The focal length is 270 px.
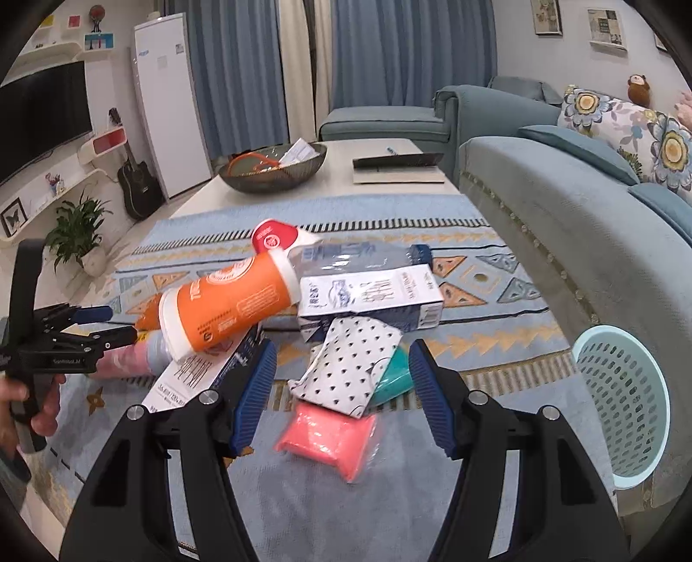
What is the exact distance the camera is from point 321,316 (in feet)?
0.756

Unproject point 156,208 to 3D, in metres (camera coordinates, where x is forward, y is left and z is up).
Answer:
(1.810, 1.623, 0.620)

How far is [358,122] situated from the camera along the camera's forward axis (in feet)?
4.014

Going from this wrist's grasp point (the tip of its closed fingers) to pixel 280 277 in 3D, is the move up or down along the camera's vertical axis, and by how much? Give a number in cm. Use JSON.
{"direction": "up", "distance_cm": 3.9}

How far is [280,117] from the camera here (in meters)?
1.972

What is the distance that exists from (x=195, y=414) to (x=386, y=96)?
251.6cm

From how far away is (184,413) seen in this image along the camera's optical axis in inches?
2.58

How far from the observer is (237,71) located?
165.6 centimetres

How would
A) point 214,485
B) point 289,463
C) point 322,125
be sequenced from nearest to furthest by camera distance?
point 214,485 < point 289,463 < point 322,125

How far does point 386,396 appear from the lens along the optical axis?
18.3 centimetres

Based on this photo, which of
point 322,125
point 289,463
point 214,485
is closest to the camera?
point 214,485

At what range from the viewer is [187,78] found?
1391 mm

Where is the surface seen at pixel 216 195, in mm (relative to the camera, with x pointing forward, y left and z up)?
(625, 344, 226)

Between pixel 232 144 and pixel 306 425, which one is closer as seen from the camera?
pixel 306 425

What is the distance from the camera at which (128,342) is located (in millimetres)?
186

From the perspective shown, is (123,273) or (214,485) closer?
(214,485)

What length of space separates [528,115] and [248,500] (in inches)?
64.60

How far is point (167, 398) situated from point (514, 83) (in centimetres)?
246.2

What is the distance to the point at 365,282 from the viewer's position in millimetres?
260

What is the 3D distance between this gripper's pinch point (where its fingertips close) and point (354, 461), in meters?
0.086

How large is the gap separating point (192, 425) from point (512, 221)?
3.364ft

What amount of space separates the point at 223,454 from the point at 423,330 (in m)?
0.217

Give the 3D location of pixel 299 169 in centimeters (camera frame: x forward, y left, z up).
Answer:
(51.0, 9.3, 22.8)

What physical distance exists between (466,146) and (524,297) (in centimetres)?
110.6

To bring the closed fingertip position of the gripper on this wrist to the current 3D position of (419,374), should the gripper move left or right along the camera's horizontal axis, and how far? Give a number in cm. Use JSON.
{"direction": "right", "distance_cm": 2.8}

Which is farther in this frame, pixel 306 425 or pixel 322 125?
pixel 322 125

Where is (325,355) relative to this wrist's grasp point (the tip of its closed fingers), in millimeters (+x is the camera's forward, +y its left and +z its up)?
(75, 16, -22)
